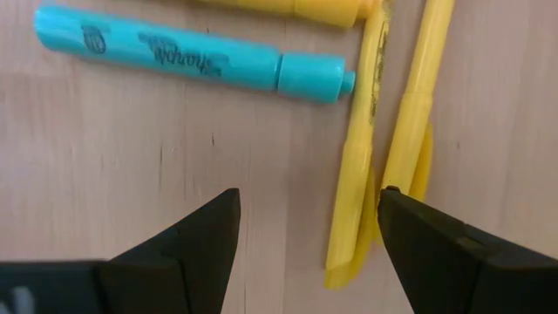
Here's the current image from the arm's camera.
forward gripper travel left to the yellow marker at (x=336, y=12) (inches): 0.8
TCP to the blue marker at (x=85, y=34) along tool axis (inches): 0.7
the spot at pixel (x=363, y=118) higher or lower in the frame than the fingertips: higher
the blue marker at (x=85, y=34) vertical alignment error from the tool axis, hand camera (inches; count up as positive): 2.5
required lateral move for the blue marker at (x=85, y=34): left
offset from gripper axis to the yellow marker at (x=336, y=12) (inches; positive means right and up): [0.5, 2.7]
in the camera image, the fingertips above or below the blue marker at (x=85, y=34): below
